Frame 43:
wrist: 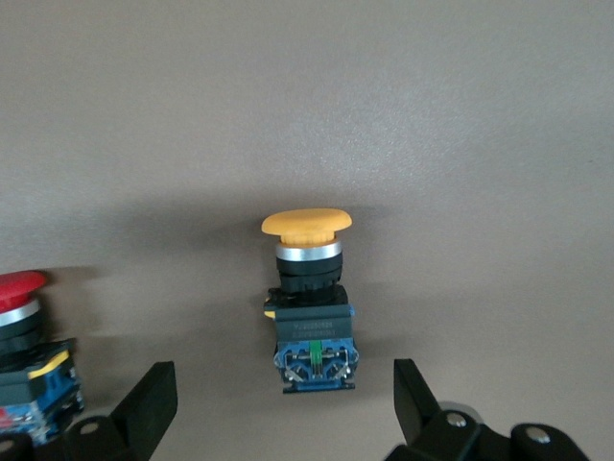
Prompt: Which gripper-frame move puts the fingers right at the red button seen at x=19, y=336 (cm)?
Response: Looks like 11.8 cm left, 1.3 cm up and 0.3 cm forward.

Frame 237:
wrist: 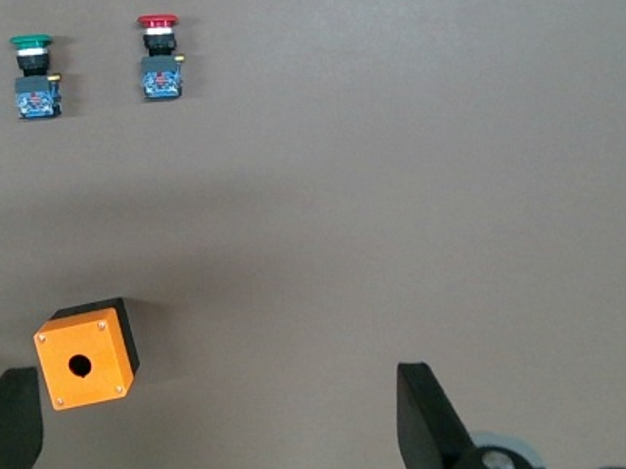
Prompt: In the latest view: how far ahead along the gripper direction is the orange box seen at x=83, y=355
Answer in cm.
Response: Roughly 38.6 cm ahead of the tips.

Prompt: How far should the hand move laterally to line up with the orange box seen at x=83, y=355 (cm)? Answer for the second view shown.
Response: Close to 15.0 cm left.

